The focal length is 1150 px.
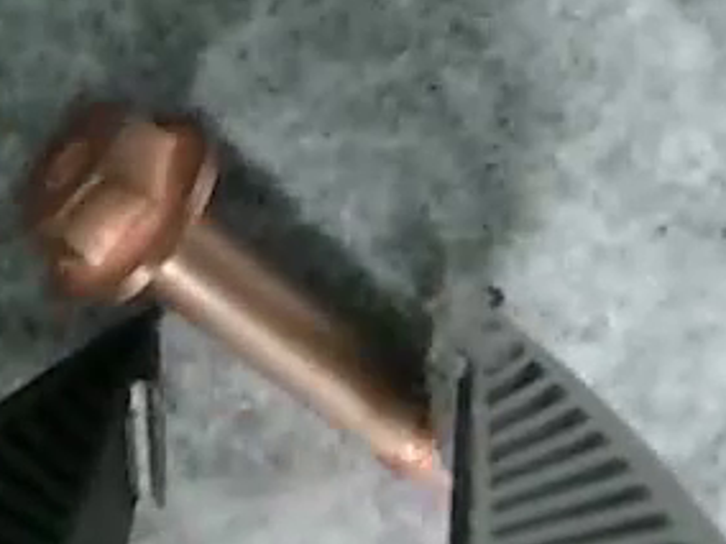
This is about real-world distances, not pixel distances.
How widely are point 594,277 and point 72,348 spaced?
5.7 cm

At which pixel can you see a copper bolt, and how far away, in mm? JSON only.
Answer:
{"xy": [208, 274], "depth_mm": 109}

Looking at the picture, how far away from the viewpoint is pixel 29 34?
0.329 feet

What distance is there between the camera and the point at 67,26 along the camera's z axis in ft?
0.33

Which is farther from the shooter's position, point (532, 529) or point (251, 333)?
point (251, 333)

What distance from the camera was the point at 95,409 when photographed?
0.357 ft

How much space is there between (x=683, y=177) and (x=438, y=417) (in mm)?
37

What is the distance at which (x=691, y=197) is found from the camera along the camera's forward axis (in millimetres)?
131

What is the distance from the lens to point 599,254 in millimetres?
130

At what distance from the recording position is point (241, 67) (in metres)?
0.11

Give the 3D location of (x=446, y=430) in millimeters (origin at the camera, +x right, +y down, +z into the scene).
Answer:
(8, 16, 122)

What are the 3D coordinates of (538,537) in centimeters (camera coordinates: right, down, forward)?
(1.3, 2.0, 9.1)

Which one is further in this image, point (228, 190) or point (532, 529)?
point (228, 190)

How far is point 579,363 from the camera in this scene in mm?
135

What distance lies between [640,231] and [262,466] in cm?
4.8

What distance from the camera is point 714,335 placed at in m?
0.14
